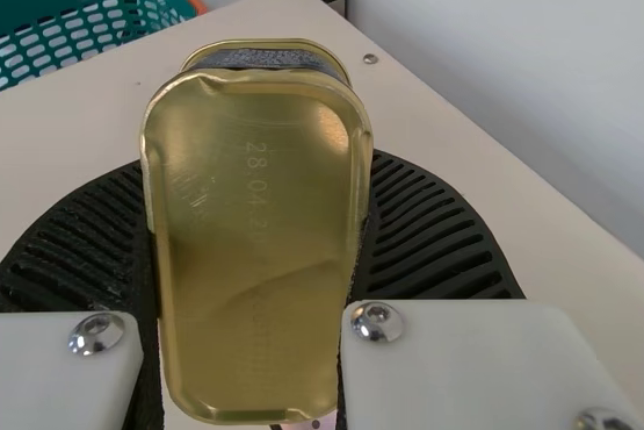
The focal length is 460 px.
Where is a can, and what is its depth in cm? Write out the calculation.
Position in the image: (259, 248)
Endpoints: (152, 233), (360, 233)
Span in pixels = 360 - 152 = 208 px
Real span ≈ 4.3 cm
Depth = focal length * real span / span in pixels = 460 * 4.3 / 208 = 9.5 cm
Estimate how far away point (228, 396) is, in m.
0.10
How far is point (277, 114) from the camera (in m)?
0.09
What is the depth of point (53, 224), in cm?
8.9
